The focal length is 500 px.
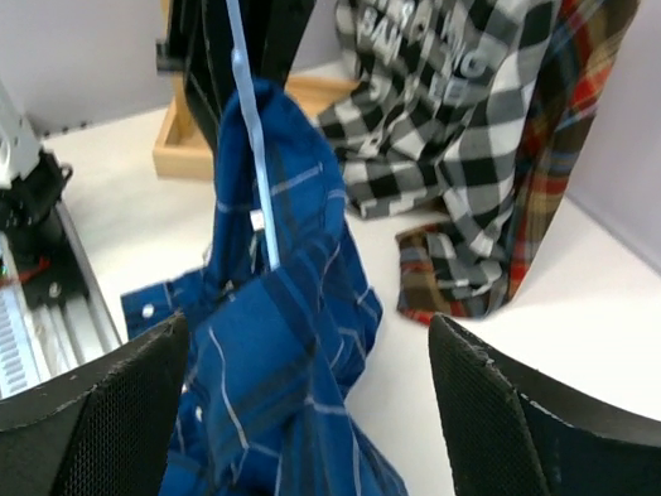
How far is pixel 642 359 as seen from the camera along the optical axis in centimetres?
63.6

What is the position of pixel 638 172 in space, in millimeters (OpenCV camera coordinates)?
(458, -112, 738)

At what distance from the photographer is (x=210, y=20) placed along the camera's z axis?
24.0 centimetres

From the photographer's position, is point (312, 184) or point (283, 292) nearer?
point (283, 292)

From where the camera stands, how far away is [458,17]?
0.588 m

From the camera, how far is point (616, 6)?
1.602ft

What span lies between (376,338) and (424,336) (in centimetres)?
6.2

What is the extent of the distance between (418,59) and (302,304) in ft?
2.009

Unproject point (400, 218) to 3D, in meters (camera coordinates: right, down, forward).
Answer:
(0.105, -0.043, 0.748)

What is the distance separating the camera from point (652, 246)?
75.7 cm

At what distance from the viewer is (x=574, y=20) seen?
0.534 meters

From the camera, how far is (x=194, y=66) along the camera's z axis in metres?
0.277

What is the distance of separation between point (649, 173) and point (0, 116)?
0.830m

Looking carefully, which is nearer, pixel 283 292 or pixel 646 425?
pixel 646 425

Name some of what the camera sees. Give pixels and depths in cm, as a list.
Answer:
- shirt (280, 389): 18.0 cm

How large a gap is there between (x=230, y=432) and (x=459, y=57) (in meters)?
0.536

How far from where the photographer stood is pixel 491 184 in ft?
1.907

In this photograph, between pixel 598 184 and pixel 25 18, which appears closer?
pixel 25 18
